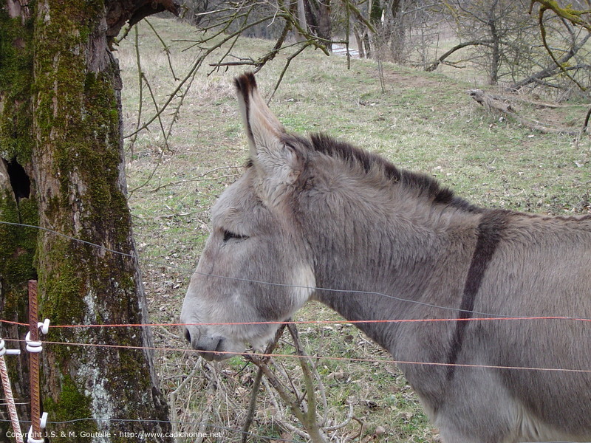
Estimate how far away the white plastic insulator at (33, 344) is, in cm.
200.6
